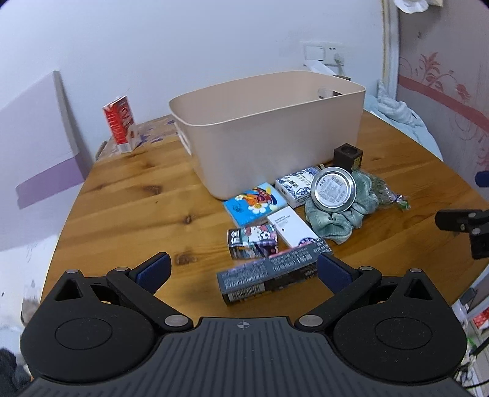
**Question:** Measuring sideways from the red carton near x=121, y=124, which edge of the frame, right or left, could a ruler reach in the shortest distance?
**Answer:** Left.

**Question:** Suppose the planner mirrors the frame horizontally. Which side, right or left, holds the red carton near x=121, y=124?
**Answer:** Right.

